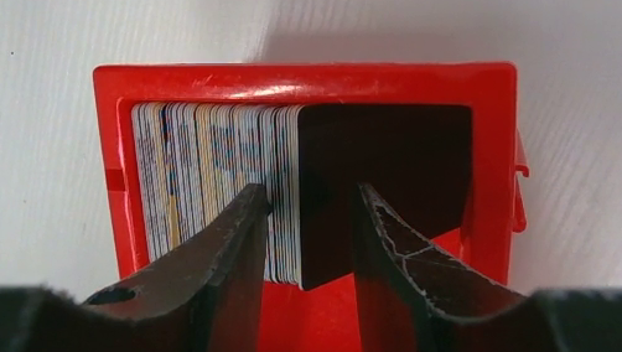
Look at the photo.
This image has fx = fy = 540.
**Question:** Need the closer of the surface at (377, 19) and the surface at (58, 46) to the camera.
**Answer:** surface at (377, 19)

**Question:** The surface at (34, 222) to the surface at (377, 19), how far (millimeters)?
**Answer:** 212

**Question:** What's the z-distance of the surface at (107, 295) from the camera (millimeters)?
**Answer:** 74

